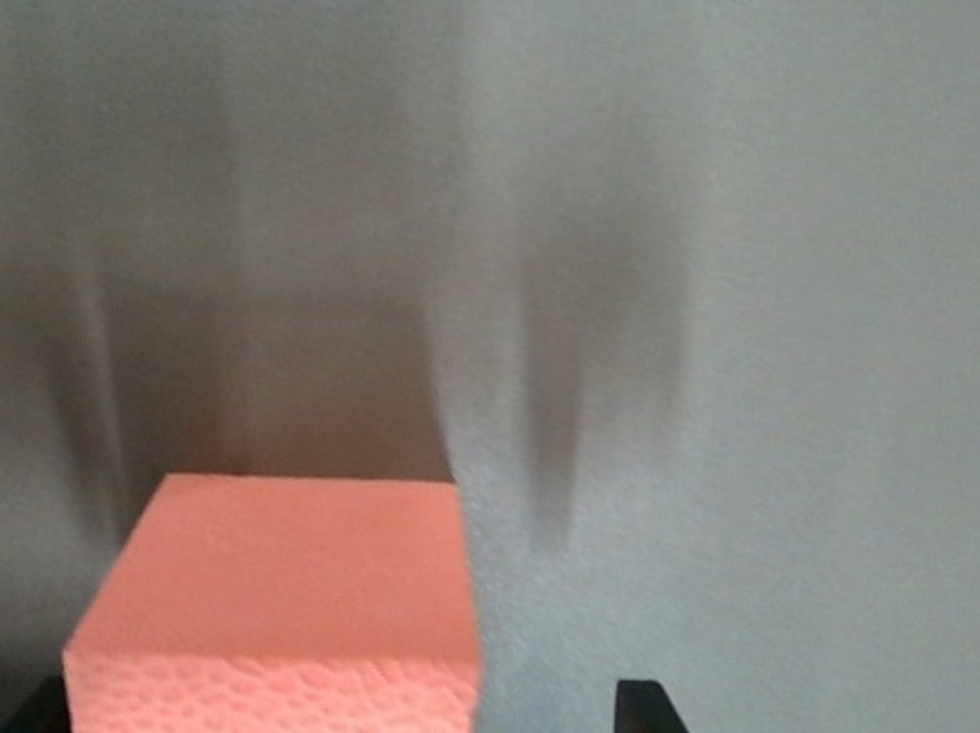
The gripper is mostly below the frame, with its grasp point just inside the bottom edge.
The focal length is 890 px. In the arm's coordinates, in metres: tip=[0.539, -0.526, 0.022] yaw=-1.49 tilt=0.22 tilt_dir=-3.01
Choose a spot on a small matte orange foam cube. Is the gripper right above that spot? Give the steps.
Small matte orange foam cube: pixel (279, 718)
Spot straight below the gripper: (353, 730)
Offset right in the picture: about -0.008 m
Offset up in the picture: about 0.031 m
Picture right, in the arm's axes = (cos(yaw), sin(yaw)) = (cos(-1.49), sin(-1.49)) = (0.081, -0.997)
Picture up, in the arm's axes = (-sin(yaw), cos(yaw)) = (0.997, 0.081)
Move = offset right * picture right + offset up * picture up = -0.008 * (0.081, -0.997) + 0.031 * (0.997, 0.081) = (0.030, 0.010) m
Goal = tip + move = (0.539, -0.526) + (0.030, 0.010) = (0.569, -0.516) m
Distance to move = sqrt(0.030^2 + 0.010^2) = 0.032 m
Lined up (within 0.02 m)? 0.032 >= 0.02, so no
